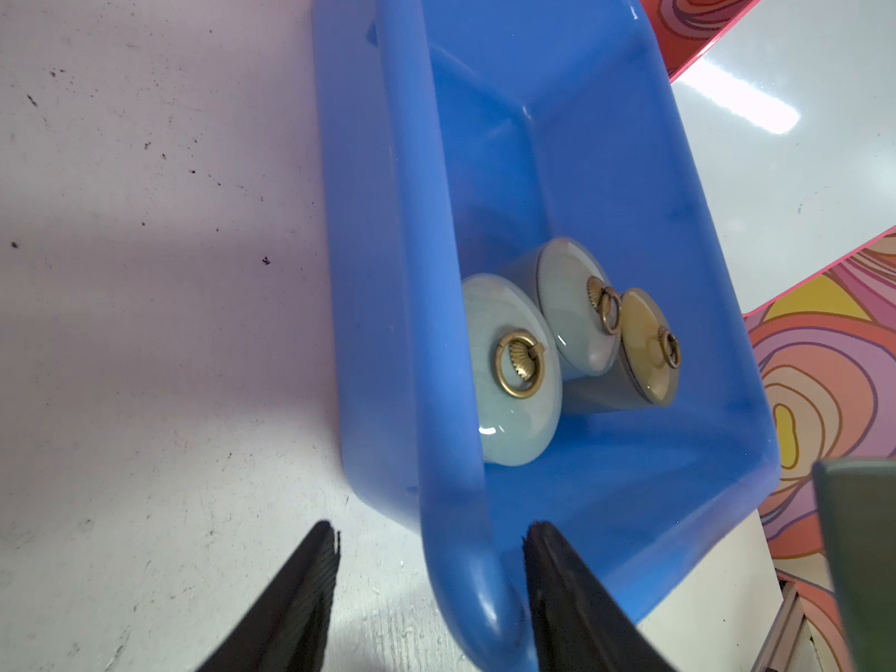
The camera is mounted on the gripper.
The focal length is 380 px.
Report the horizontal and vertical correction that brings the gripper in line with the blue basket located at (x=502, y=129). Answer in a sentence.

Lining the jaws up with the blue basket requires a translation of 72 mm to the right and 86 mm up.

if the hand moves 200 mm straight ahead, does it still fall short of the blue basket
Yes or no?

yes

